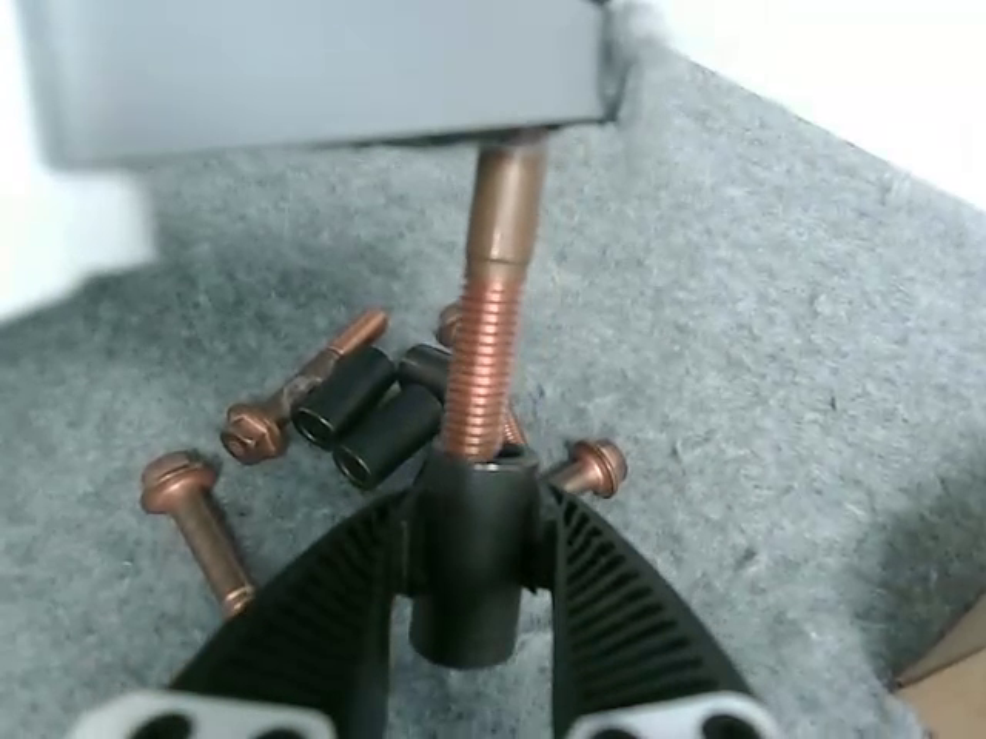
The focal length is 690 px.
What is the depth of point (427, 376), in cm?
22.5
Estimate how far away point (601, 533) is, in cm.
11.1
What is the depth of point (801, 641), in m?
0.20
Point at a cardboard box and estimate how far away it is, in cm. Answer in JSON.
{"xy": [943, 685], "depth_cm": 18.0}
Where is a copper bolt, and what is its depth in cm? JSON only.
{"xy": [179, 478], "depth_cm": 19.1}
